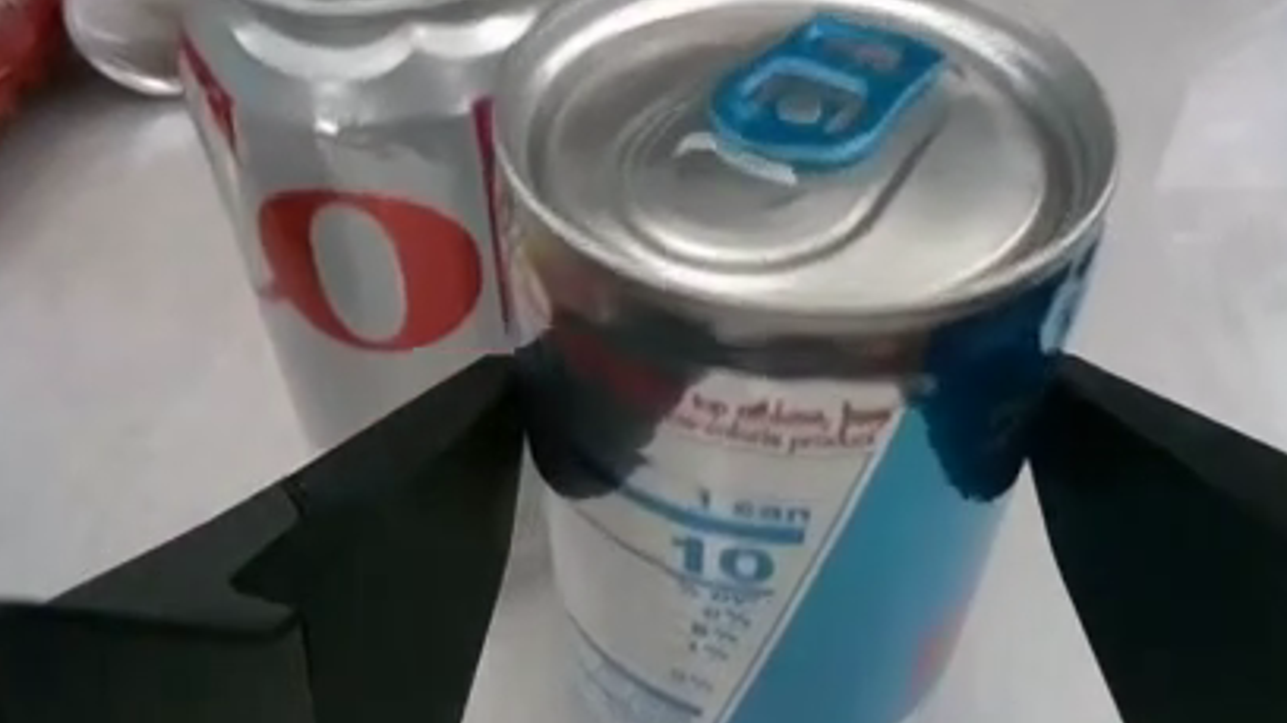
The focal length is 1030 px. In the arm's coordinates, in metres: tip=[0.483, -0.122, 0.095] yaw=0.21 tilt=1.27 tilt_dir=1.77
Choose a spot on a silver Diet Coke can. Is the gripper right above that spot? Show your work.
Silver Diet Coke can: pixel (367, 181)
Going straight down, the gripper lands at: (769, 396)
Offset right in the picture: about -0.051 m
Offset up in the picture: about 0.033 m
Picture right, in the arm's axes = (cos(yaw), sin(yaw)) = (cos(0.21), sin(0.21)) = (0.978, 0.208)
Picture up, in the arm's axes = (-sin(yaw), cos(yaw)) = (-0.208, 0.978)
Move = offset right * picture right + offset up * picture up = -0.051 * (0.978, 0.208) + 0.033 * (-0.208, 0.978) = (-0.057, 0.022) m
New position = tip + move = (0.483, -0.122) + (-0.057, 0.022) = (0.426, -0.100) m
Length of the move = sqrt((-0.057)^2 + 0.022^2) = 0.061 m
Lined up (within 0.02 m)? 0.061 >= 0.02, so no
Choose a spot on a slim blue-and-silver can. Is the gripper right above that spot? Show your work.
Slim blue-and-silver can: pixel (809, 336)
Going straight down, the gripper lands at: (769, 396)
Offset right in the picture: about -0.001 m
Offset up in the picture: about -0.021 m (measured parallel to the ground, though from here the point appears above the landing spot)
Picture right, in the arm's axes = (cos(yaw), sin(yaw)) = (cos(0.21), sin(0.21)) = (0.978, 0.208)
Picture up, in the arm's axes = (-sin(yaw), cos(yaw)) = (-0.208, 0.978)
Move = offset right * picture right + offset up * picture up = -0.001 * (0.978, 0.208) + (-0.021) * (-0.208, 0.978) = (0.003, -0.021) m
New position = tip + move = (0.483, -0.122) + (0.003, -0.021) = (0.486, -0.143) m
Length of the move = sqrt(0.003^2 + (-0.021)^2) = 0.021 m
Lined up (within 0.02 m)? 0.021 >= 0.02, so no
